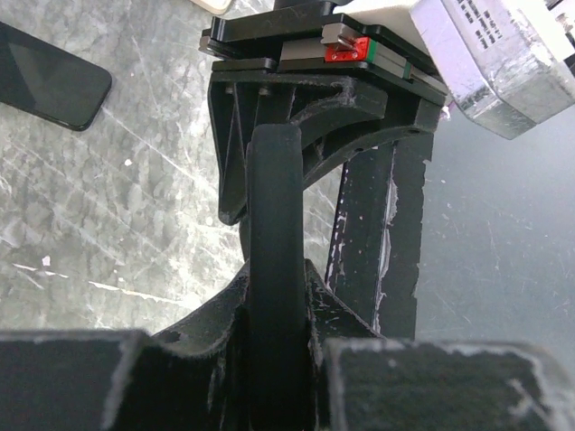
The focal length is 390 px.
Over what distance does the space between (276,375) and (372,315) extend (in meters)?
0.400

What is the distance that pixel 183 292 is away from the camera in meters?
0.364

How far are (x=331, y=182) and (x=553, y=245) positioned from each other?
379 mm

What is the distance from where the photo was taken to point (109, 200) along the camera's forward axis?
0.363 metres

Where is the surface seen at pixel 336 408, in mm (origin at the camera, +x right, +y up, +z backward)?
(4, -16, -31)

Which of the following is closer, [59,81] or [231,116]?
[231,116]

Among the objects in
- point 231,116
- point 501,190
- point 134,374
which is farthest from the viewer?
point 501,190

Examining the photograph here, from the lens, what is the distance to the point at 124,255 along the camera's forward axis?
0.355 meters

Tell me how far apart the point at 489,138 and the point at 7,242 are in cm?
61.2

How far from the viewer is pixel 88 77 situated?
38.2 centimetres

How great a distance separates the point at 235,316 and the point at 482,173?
55.8cm

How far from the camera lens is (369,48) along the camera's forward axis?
0.134 m

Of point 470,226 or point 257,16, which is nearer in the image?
point 257,16

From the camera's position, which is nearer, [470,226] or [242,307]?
[242,307]

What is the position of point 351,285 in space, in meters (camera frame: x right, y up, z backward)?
(0.070, -0.077, -0.426)

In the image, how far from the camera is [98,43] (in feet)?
1.318

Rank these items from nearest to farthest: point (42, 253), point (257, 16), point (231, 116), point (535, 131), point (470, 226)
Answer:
1. point (257, 16)
2. point (231, 116)
3. point (42, 253)
4. point (470, 226)
5. point (535, 131)

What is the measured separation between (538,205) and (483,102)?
586 mm

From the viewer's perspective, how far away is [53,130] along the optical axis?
0.363 metres

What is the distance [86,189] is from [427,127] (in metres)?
0.309

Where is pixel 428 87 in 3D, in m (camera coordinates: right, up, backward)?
(0.060, 0.054, -0.163)

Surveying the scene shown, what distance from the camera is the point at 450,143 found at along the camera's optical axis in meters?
0.545

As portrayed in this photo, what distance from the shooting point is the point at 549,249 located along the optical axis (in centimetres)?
56.6
